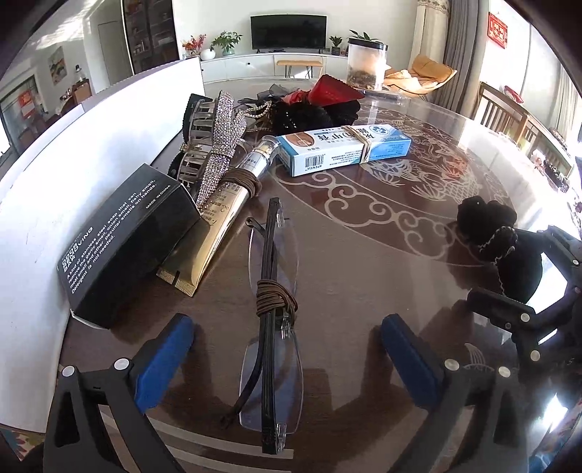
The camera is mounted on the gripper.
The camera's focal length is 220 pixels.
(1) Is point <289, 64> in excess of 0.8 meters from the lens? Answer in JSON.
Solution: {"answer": true}
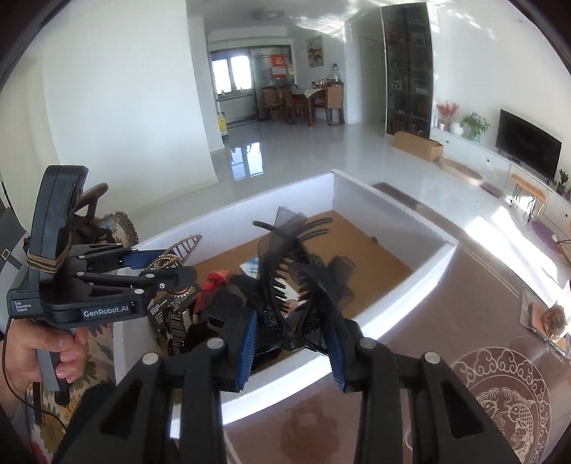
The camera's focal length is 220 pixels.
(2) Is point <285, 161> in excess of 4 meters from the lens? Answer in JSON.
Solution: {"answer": false}
